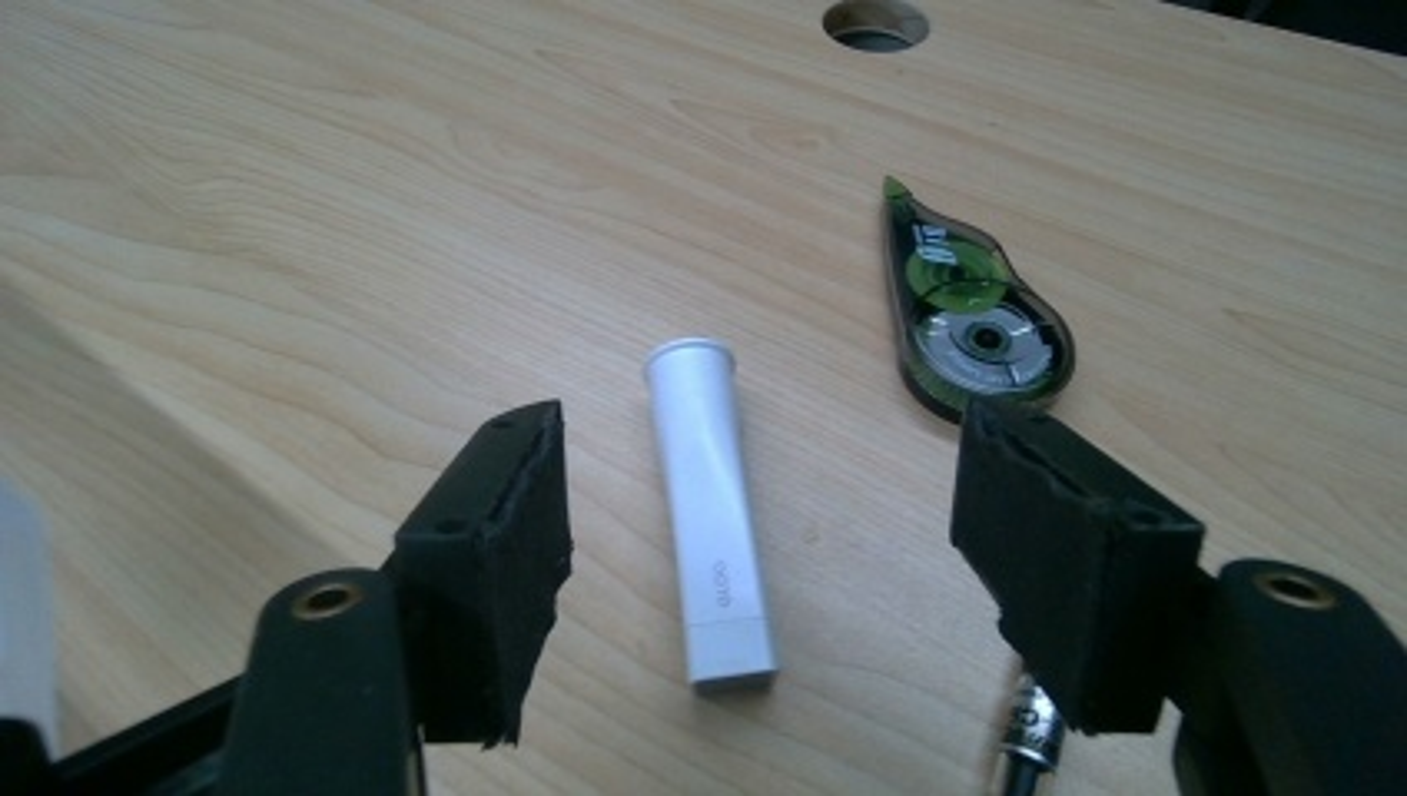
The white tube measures 2 centimetres across.
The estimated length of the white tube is 9 centimetres.
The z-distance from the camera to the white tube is 17 centimetres.
